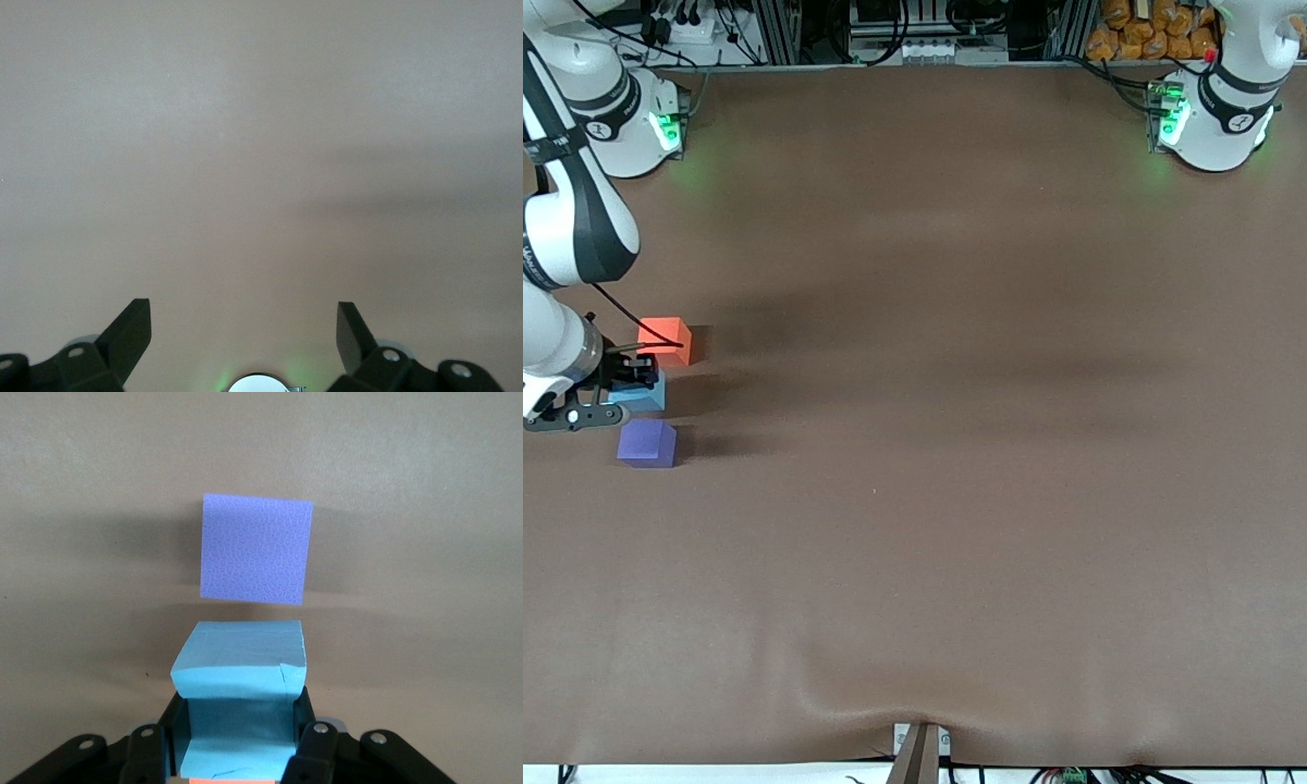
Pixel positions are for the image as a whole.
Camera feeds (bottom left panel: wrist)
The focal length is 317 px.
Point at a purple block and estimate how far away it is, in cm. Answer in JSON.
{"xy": [256, 548], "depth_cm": 17.2}
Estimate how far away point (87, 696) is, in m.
0.27
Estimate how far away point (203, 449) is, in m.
0.22
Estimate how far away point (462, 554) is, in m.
0.23
